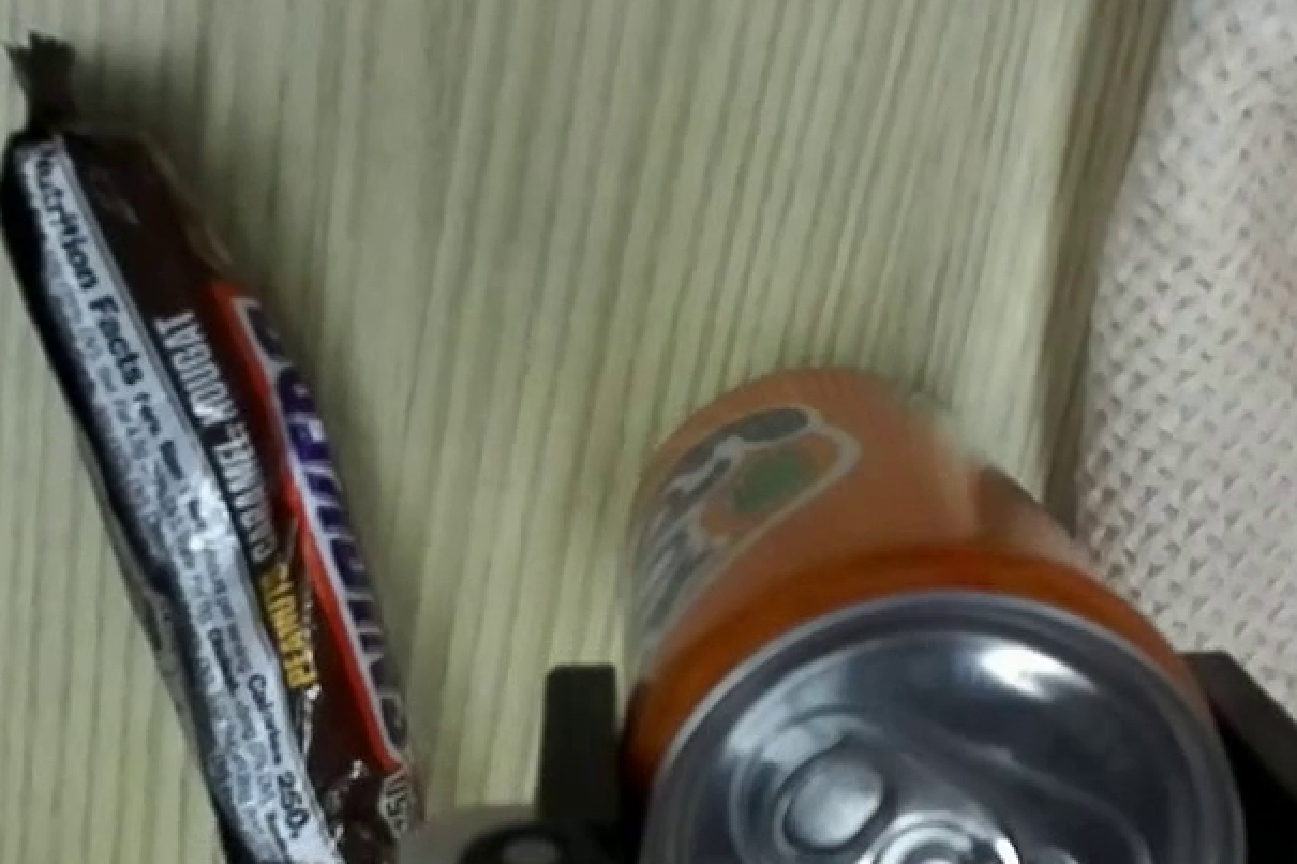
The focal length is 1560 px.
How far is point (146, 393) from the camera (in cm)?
21.6
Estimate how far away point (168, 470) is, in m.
0.221
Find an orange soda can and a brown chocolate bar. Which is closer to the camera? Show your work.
Orange soda can: at (927, 766), depth ≈ 14.3 cm
Brown chocolate bar: at (204, 440), depth ≈ 22.1 cm
Comparison: 14.3 < 22.1
Closer to the camera: orange soda can
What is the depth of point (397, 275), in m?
0.236
